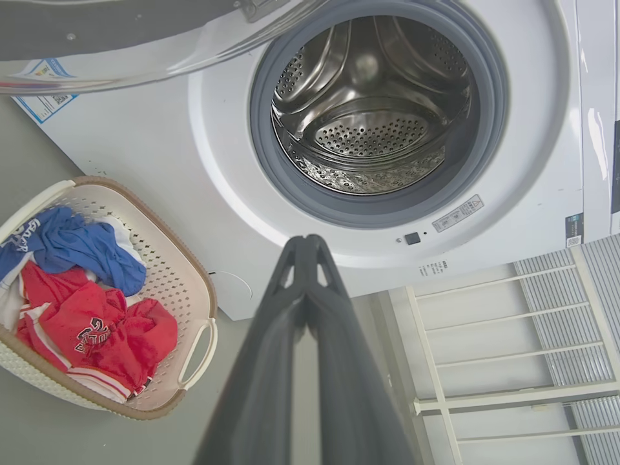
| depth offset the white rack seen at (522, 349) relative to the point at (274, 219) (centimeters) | 156 |
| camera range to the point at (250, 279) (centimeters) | 65 |
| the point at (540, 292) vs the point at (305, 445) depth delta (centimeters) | 111 |
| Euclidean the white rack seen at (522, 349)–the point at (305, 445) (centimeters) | 190 |
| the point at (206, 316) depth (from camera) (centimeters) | 54 |
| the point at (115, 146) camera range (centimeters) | 49 |
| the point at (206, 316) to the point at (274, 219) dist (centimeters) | 20 |
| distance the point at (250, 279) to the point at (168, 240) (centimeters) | 19 |
